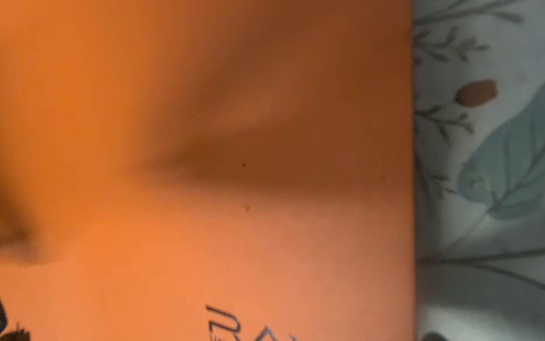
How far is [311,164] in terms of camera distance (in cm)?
11.3

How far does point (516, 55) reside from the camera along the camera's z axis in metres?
0.09

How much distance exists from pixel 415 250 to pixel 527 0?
0.203 ft

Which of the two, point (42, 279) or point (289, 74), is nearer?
point (289, 74)

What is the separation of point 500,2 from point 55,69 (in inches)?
5.53

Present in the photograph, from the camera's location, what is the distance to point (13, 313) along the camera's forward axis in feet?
0.64

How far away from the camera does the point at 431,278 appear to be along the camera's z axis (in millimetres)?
115

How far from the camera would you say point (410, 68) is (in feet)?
0.32

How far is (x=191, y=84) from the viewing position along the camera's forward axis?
0.12 metres

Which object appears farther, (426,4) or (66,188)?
(66,188)

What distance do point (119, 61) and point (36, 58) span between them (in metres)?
0.04

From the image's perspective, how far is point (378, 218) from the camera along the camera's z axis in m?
0.11

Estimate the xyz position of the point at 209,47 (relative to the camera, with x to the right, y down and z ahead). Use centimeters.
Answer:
(-1.9, -3.5, 11.3)

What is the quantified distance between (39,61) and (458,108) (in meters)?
0.14

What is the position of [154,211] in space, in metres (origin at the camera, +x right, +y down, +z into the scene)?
(-0.043, 0.013, 0.137)

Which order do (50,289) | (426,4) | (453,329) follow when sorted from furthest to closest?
(50,289) → (453,329) → (426,4)

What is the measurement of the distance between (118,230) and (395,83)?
0.355 ft

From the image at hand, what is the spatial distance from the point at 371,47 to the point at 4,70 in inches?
5.77

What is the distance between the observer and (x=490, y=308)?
0.11 meters

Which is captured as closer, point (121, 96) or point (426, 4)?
point (426, 4)

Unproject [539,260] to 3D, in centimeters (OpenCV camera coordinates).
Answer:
(6.1, 1.9, 10.3)

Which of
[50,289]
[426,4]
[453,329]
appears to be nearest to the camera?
[426,4]

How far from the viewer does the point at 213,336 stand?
14.2cm
